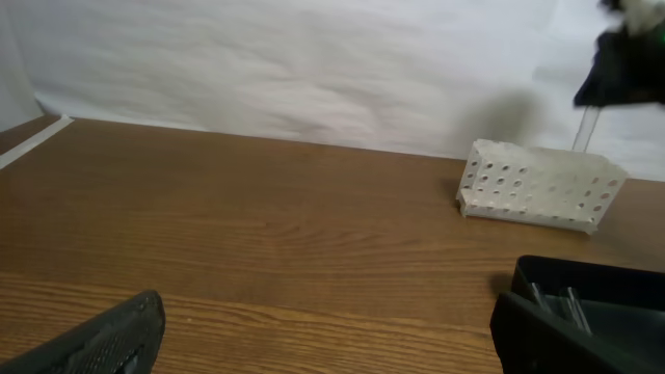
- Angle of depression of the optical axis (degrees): 30
